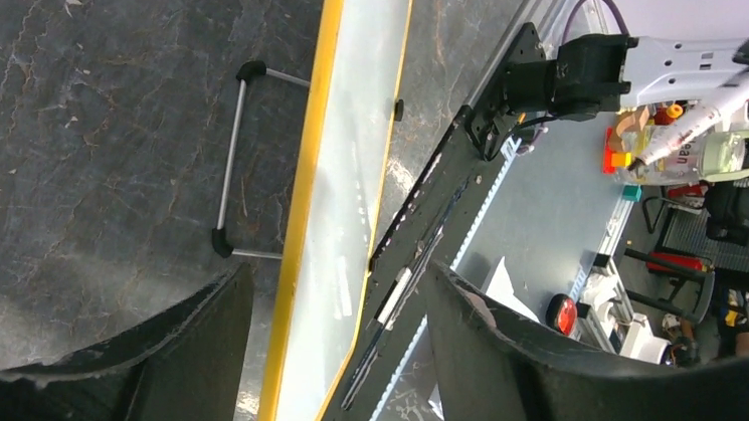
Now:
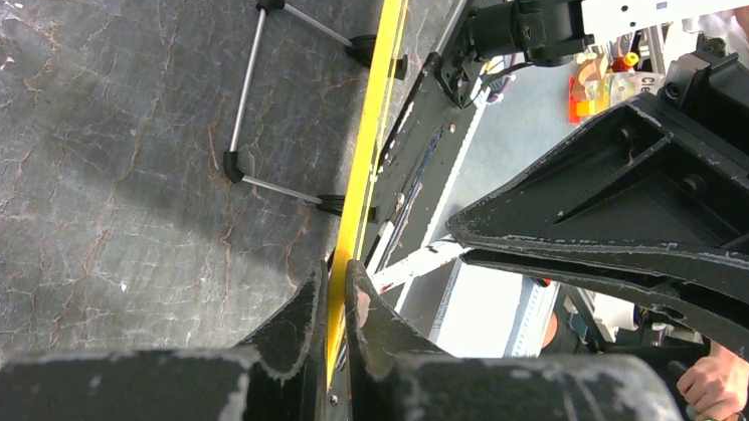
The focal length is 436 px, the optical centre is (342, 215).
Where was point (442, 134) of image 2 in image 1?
[468, 185]
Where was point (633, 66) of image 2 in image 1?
[676, 119]
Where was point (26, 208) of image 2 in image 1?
[74, 248]
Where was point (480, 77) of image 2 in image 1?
[511, 130]
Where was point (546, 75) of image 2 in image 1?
[582, 128]
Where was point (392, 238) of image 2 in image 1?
[408, 284]
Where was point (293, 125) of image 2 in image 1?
hidden
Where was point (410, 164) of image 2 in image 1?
[433, 213]
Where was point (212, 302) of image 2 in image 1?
hidden
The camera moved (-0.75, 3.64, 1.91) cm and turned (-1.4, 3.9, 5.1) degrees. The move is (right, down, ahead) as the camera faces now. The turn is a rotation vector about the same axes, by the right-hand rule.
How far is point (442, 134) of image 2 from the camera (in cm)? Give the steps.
In image 1: (468, 185)
Lens distortion: small
Without the rotation = (468, 185) rotated by (1.4, -3.9, -5.1) degrees = (433, 165)
Parallax in y = 165 - 134 = 31 px
Pixels from centre = 165 - 215 = -50 px
Depth = (focal length * move down - pixels from centre * move ahead) / parallax = (436 * 3.64 - (-50) * 1.91) / 31 = (1587.04 - (-95.5)) / 31 = 1682.54 / 31 = 54.3 cm
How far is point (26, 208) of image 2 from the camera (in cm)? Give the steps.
In image 1: (74, 248)
Lens distortion: small
Without the rotation = (74, 248) rotated by (1.4, -3.9, -5.1) degrees = (36, 265)
Parallax in y = 265 - 208 = 57 px
Pixels from centre = 265 - 215 = 50 px
Depth = (focal length * move down - pixels from centre * move ahead) / parallax = (436 * 3.64 - 50 * 1.91) / 57 = (1587.04 - 95.5) / 57 = 1491.54 / 57 = 26.2 cm
